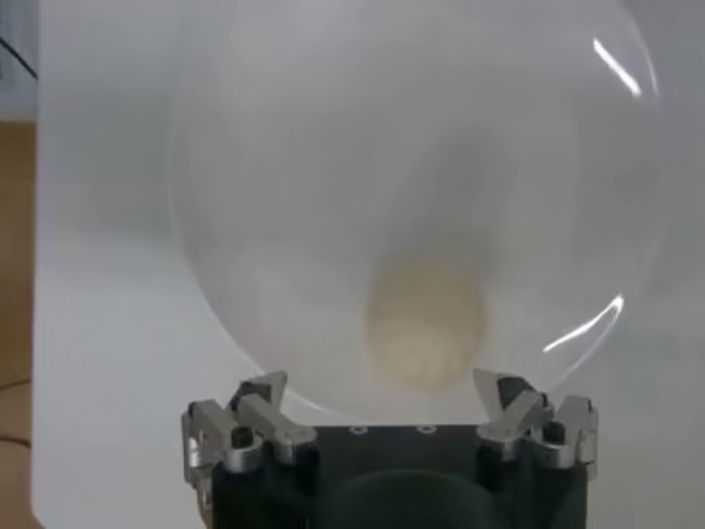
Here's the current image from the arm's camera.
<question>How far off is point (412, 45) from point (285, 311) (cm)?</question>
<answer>Approx. 18.3 cm</answer>
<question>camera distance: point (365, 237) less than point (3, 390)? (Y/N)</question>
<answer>Y</answer>
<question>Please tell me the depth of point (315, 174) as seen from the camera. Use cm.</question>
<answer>Approx. 29.6 cm</answer>
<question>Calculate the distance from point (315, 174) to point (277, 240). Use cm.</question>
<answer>Approx. 4.7 cm</answer>
